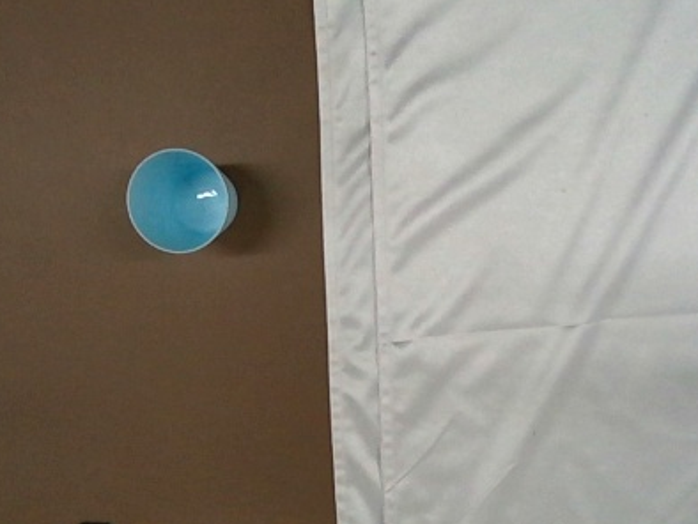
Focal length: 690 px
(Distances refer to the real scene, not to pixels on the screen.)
The distance from the spot at pixel <507, 229> to the spot at pixel <312, 464> is 26.8cm.
The vector from the spot at pixel <93, 277> to the spot at pixel <666, 92> has a length of 50.9cm.
The photo places the spot at pixel <259, 149> at a depth of 58.8cm.
Measured in 3D, the distance from the spot at pixel <259, 149> to the spot at pixel <41, 36> is 20.5cm.
Looking through the camera, the spot at pixel <666, 92> is about 56.5cm away.
The estimated depth of the spot at pixel <649, 73> from the camera is 56.5cm.
